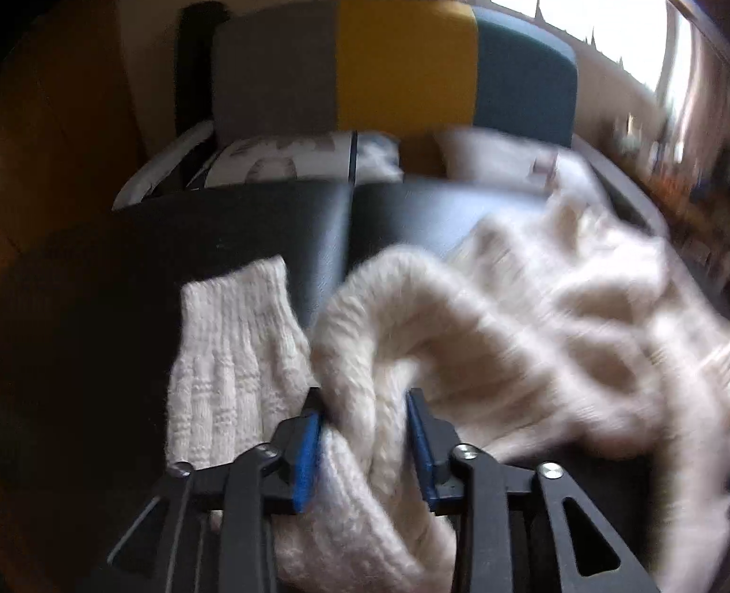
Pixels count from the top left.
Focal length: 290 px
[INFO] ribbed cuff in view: true
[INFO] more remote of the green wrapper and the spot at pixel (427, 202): green wrapper not found
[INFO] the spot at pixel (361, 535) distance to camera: 0.068 m
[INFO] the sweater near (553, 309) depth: 0.173 m
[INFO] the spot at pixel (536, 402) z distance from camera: 0.127 m
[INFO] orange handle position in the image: can't see any orange handle
